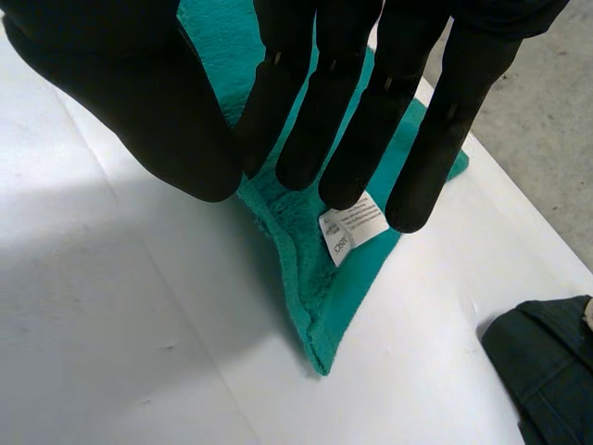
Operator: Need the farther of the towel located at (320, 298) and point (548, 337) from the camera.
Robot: Point (548, 337) is farther.
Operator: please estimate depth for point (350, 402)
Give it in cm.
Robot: The depth is 13.8 centimeters.
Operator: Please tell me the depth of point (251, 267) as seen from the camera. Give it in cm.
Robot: 14.5 centimeters or so.
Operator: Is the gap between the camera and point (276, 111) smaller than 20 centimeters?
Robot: Yes.
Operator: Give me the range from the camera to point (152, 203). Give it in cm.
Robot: Depth: 13.5 centimeters.
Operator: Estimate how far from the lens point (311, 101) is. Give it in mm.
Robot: About 132 millimeters.
